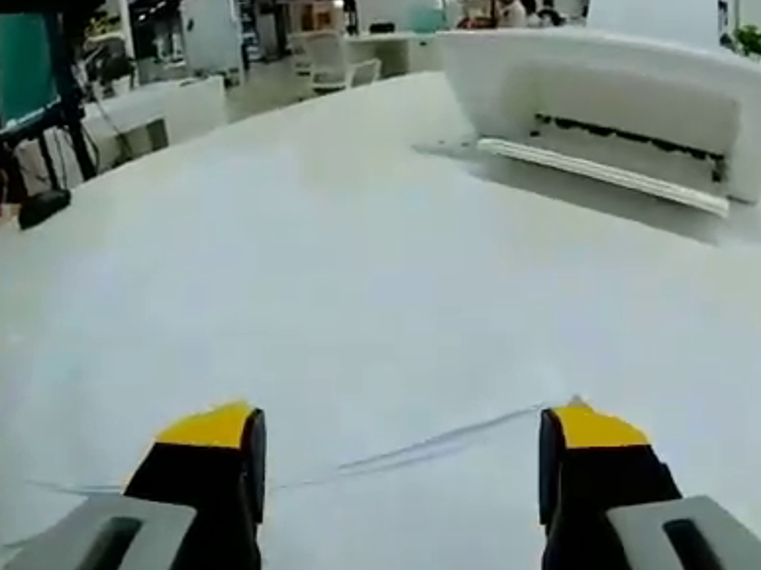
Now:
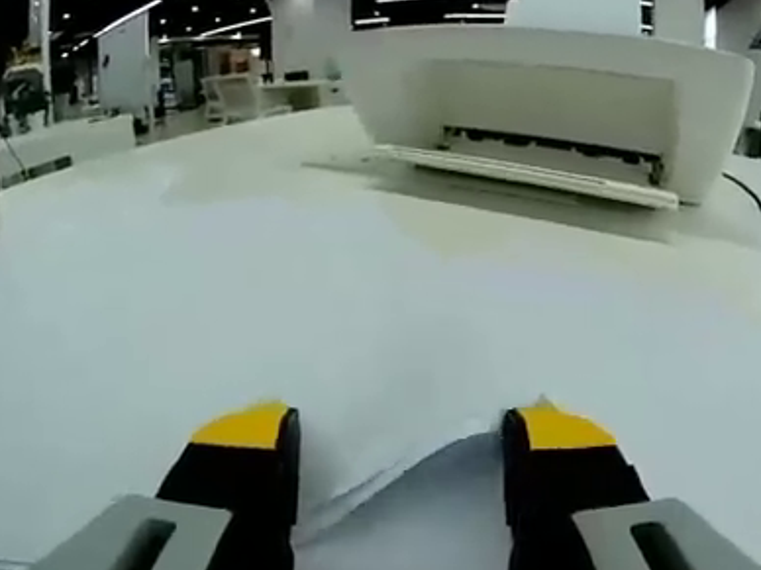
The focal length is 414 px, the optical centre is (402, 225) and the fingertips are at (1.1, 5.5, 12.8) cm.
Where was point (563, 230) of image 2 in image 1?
[630, 227]
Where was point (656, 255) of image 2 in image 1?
[705, 256]
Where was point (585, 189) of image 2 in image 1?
[653, 191]
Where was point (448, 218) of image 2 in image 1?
[528, 212]
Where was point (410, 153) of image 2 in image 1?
[507, 148]
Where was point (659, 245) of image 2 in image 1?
[714, 249]
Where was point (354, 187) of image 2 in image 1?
[442, 172]
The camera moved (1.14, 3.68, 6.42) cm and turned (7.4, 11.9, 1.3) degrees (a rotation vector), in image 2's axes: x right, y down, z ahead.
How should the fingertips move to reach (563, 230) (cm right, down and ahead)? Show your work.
Match in image 1: (630, 227)
Lens distortion: large, but it has little effect on this depth
Without the rotation = (630, 227) rotated by (-7.4, -11.9, -1.3) degrees = (530, 275)
Parallax in y = 275 - 230 = 45 px
Pixels from centre = 275 - 225 = 50 px
Depth = (focal length * move down - pixels from centre * move ahead) / parallax = (414 * 3.68 - 50 * 6.42) / 45 = (1523.52 - 321) / 45 = 1202.52 / 45 = 26.7 cm
Right of the camera: about 11.0 cm
Down from the camera: about 0.3 cm
Offset = (right, down, depth) - fingertips = (11.0, 0.3, 26.7) - (1.1, 5.5, 12.8) = (9.9, -5.2, 13.9) cm
Would the fingertips close on that exact spot? no
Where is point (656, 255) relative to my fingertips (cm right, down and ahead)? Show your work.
Match in image 1: (705, 256)
Lens distortion: too large to triangulate
Depth: about 23.2 cm
Right of the camera: about 16.5 cm
Down from the camera: about 2.0 cm
Offset = (right, down, depth) - fingertips = (16.5, 2.0, 23.2) - (1.1, 5.5, 12.8) = (15.4, -3.5, 10.4) cm
Would the fingertips close on that exact spot? no
